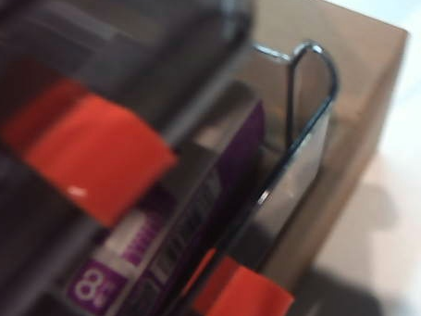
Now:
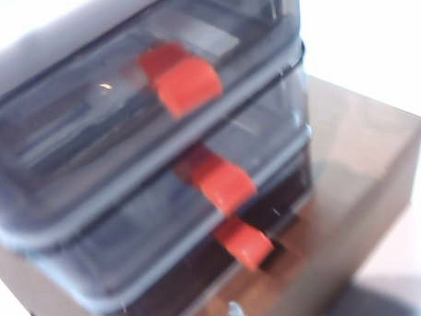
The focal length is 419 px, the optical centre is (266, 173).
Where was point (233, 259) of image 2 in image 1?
hidden
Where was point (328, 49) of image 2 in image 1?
out of view
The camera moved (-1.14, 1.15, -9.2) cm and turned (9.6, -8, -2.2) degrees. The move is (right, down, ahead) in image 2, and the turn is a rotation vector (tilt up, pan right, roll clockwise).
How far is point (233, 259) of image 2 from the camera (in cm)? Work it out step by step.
Same point in image 1: hidden, so can't triangulate
Depth by eye: about 21.3 cm
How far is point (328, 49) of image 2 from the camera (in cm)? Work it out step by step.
Same point in image 1: out of view, so can't triangulate
Depth by eye: about 46.8 cm
